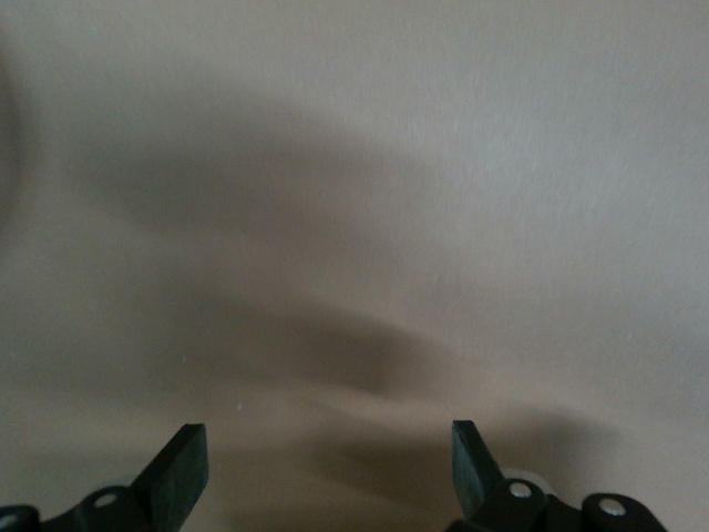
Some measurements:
- depth at the point at (x=516, y=336) (inches): 7.1
- viewer distance to the point at (x=53, y=275) (inches): 7.0
- the point at (x=684, y=463) farther than the point at (x=425, y=67) by (inches): 1.6
- the point at (x=351, y=395) distance from viewpoint (inches): 7.4
